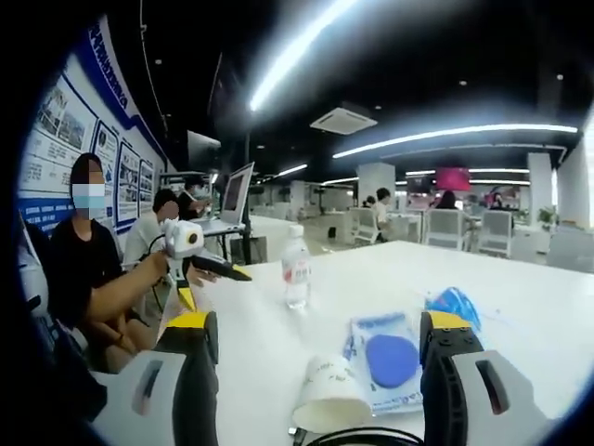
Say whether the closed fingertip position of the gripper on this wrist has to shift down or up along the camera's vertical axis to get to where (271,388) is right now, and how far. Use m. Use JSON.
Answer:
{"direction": "down", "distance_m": 0.147}

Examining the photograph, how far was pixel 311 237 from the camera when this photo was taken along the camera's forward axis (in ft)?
15.708

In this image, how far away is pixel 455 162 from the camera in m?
3.942

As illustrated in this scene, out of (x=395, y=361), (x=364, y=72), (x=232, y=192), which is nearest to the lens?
(x=395, y=361)

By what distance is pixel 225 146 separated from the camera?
38.02 inches

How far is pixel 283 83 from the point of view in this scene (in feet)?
7.189

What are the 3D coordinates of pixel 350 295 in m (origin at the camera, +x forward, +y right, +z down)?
(0.455, 0.079, 0.170)

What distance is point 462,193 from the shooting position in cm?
249.4

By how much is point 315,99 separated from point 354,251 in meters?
2.777

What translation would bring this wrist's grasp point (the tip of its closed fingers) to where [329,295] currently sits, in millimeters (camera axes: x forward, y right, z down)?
(326, 16, 113)

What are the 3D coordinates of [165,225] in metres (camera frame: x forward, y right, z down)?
(0.300, -0.299, -0.002)

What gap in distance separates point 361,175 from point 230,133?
4.724 metres

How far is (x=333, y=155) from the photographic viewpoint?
5197 millimetres

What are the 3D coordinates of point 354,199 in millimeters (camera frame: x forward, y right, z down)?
(5291, 990, -739)

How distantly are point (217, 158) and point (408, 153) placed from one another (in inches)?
190.83

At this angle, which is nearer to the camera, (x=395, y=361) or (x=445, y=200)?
(x=395, y=361)

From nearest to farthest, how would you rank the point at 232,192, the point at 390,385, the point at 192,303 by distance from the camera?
the point at 390,385 → the point at 192,303 → the point at 232,192

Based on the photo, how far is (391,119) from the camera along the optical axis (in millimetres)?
3110

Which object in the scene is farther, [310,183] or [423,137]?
[310,183]

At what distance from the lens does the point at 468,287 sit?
16.68 inches

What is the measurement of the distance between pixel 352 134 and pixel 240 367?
175.02 inches

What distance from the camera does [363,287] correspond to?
499mm

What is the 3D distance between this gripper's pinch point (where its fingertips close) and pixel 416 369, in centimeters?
18.2

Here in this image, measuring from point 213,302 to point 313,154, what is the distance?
537.4 cm

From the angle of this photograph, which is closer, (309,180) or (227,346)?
(227,346)

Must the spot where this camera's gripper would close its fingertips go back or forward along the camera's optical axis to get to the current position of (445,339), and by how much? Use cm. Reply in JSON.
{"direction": "back", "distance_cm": 6.1}

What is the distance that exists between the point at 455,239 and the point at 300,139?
3.848 metres
